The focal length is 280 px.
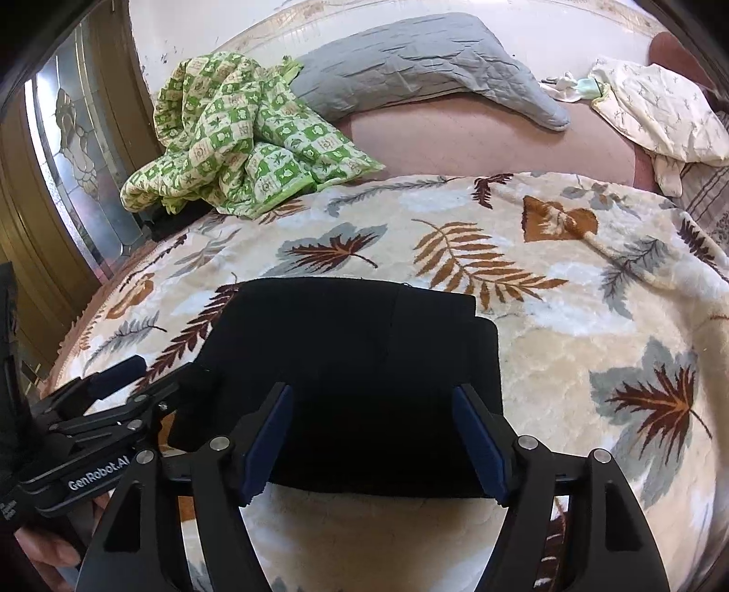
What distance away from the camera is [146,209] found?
0.558m

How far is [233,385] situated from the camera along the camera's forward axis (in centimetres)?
16.2

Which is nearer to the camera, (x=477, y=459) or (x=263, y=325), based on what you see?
(x=477, y=459)

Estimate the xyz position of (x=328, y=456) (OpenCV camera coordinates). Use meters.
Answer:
(-0.023, 0.075, 0.133)

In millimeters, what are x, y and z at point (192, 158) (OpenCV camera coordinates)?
(-335, -293, 387)

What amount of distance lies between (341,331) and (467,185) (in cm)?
37.1

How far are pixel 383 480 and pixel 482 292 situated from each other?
0.605 feet

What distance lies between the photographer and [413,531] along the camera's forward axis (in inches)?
4.81

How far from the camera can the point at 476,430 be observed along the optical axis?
0.088m

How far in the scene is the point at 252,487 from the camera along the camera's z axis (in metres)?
0.064

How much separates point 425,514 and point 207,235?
57.8 centimetres

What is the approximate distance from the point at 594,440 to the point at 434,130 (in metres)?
0.551

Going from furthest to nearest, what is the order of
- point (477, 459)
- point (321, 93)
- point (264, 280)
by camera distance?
point (321, 93) > point (264, 280) > point (477, 459)

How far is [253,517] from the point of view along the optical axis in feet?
0.440

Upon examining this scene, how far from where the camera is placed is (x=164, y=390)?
111 millimetres

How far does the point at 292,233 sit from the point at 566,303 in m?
0.366

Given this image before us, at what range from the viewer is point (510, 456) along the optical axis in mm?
69

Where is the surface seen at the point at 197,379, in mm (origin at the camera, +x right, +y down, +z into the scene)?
(-104, 39, 140)

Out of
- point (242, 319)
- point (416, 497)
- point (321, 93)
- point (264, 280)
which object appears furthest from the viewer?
point (321, 93)

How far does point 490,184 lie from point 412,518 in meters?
0.436

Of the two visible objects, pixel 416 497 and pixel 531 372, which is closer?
pixel 416 497

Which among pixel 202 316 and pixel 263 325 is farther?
pixel 202 316

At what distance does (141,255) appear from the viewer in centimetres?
54.5
